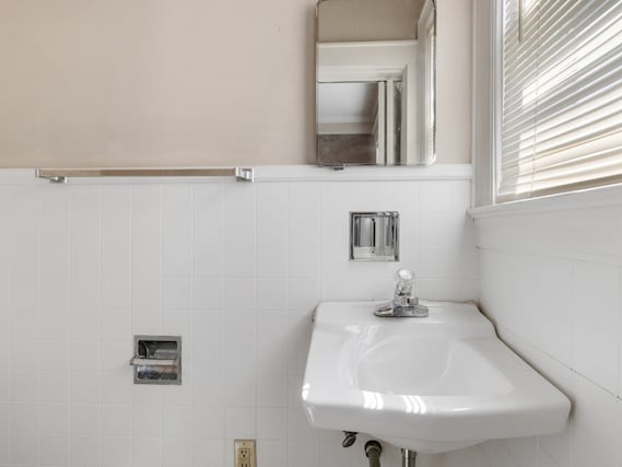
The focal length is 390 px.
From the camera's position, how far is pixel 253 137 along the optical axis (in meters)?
1.21

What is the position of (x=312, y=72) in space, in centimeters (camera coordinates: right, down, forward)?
(0, -49, 119)

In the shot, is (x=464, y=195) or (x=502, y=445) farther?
(x=464, y=195)

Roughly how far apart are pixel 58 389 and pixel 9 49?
109 centimetres

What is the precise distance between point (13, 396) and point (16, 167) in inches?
28.5

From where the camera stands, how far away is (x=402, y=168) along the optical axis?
116 centimetres

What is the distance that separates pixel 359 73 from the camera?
3.79ft

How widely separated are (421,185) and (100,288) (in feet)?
3.42

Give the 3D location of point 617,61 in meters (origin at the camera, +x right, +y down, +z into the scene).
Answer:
(0.48, -0.27, 0.59)

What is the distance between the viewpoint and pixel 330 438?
117cm

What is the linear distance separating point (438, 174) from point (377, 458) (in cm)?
80

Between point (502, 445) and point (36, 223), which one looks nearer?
point (502, 445)

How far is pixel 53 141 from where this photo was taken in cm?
126

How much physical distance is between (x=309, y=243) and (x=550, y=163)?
0.66 metres

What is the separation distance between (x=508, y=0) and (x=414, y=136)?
1.34 ft

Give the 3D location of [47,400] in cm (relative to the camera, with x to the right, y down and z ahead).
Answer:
(-83, 53, 126)

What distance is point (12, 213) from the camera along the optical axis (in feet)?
4.16

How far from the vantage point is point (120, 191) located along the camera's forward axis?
4.06 feet

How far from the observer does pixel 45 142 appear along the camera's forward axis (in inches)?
49.6

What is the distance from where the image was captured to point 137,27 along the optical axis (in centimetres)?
123

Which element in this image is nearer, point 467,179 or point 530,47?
point 530,47
